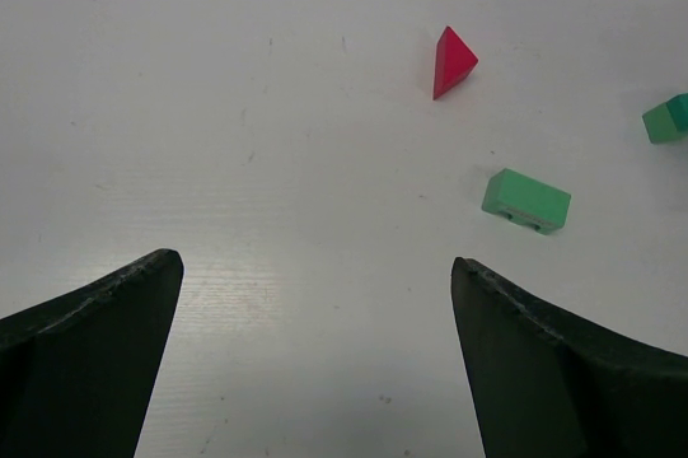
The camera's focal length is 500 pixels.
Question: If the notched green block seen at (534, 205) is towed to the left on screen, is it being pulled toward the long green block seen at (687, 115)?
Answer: No.

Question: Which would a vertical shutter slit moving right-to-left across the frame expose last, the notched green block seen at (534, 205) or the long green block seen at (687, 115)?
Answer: The notched green block.

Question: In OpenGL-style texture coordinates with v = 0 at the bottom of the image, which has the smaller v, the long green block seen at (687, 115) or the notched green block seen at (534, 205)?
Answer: The notched green block.

